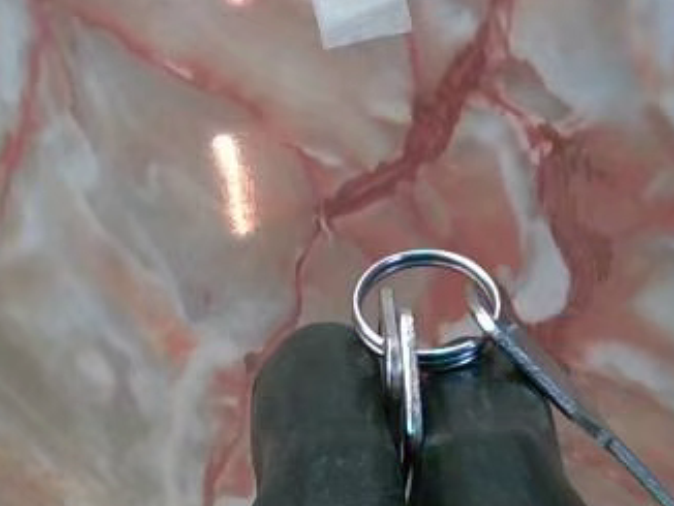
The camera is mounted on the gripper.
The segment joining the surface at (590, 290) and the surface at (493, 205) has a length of 40 millimeters.
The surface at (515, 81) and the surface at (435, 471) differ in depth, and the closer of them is the surface at (435, 471).
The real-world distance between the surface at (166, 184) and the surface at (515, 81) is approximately 147 millimeters.
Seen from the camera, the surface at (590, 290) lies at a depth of 261 millimeters.
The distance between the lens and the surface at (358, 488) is 67 millimeters.
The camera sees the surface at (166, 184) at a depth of 335 millimeters.
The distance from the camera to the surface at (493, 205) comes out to 268 millimeters.
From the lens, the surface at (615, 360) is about 264 millimeters away.
